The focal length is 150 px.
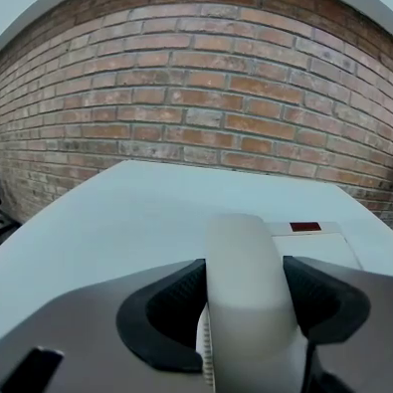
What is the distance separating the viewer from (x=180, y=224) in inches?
10.51

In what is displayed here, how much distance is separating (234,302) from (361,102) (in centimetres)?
68.7

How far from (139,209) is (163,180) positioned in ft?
0.430

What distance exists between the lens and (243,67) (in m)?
0.333

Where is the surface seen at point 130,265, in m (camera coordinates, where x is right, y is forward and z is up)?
(-0.091, 0.197, -0.092)

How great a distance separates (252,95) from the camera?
0.365 m

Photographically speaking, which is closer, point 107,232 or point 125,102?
point 107,232

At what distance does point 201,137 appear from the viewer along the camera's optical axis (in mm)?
458

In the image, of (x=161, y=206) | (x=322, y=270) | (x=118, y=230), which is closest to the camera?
(x=322, y=270)

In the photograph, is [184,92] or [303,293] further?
[184,92]

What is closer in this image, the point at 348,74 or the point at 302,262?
the point at 302,262

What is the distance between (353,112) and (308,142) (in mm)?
218

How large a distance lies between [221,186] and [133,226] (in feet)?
0.743

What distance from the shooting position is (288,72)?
303mm

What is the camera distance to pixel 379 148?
297 mm

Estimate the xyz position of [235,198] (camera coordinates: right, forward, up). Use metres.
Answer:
(0.088, 0.338, -0.005)

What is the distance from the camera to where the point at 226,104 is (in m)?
0.395

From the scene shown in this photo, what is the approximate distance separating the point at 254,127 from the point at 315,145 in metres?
0.230

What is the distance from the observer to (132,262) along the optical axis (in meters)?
0.203

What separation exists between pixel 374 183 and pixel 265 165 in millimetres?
557

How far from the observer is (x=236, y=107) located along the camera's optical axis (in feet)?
1.288

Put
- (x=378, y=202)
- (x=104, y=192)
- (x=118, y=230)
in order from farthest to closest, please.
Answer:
(x=378, y=202)
(x=104, y=192)
(x=118, y=230)

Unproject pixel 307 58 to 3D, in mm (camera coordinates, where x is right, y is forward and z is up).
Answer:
(303, 261, 428)
